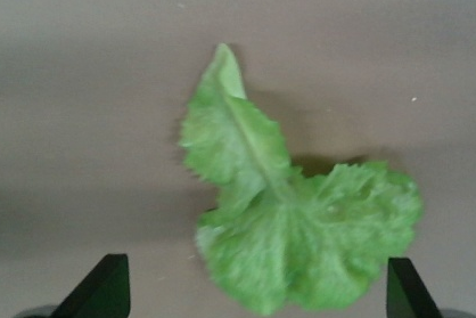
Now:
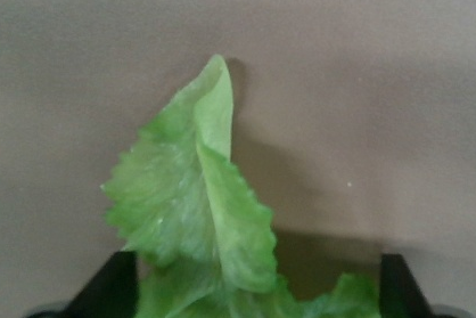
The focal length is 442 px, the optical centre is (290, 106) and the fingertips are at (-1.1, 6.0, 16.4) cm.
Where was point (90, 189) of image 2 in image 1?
[167, 151]
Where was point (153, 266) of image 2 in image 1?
[221, 184]
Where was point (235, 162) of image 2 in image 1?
[250, 101]
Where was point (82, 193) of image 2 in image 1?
[162, 155]
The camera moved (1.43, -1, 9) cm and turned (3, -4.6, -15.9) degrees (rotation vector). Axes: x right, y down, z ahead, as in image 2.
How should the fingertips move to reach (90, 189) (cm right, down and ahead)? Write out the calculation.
In image 1: (167, 151)
Lens distortion: small
Without the rotation = (167, 151) rotated by (-3, 4.6, 15.9) degrees = (193, 143)
Shift in x = 193 - 90 = 103 px
Pixels from centre = 193 - 290 = -97 px
Depth = (focal length * move right - pixels from centre * move ahead) / shift = (442 * 1.43 - (-97) * 9) / 103 = (632.06 - (-873)) / 103 = 1505.06 / 103 = 14.6 cm
Right of the camera = (x - centre x) * depth / focal length = (90 - 290) * 14.6 / 442 = -6.6 cm
Down from the camera = (y - centre y) * depth / focal length = (189 - 106) * 14.6 / 442 = 2.7 cm
Offset = (right, down, depth) - fingertips = (-6.6, 2.7, 14.6) - (-1.1, 6.0, 16.4) = (-5.5, -3.3, -1.8) cm
Between the fingers? no
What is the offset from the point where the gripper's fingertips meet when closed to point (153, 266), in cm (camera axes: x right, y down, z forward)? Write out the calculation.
In image 1: (221, 184)
Lens distortion: small
Without the rotation = (221, 184) rotated by (-3, 4.6, 15.9) degrees = (234, 190)
Shift in x = 234 - 153 = 81 px
Pixels from centre = 234 - 290 = -56 px
Depth = (focal length * move right - pixels from centre * move ahead) / shift = (442 * 1.43 - (-56) * 9) / 81 = (632.06 - (-504)) / 81 = 1136.06 / 81 = 14.0 cm
Right of the camera = (x - centre x) * depth / focal length = (153 - 290) * 14.0 / 442 = -4.3 cm
Down from the camera = (y - centre y) * depth / focal length = (266 - 106) * 14.0 / 442 = 5.1 cm
Offset = (right, down, depth) - fingertips = (-4.3, 5.1, 14.0) - (-1.1, 6.0, 16.4) = (-3.2, -0.9, -2.4) cm
Between the fingers? maybe
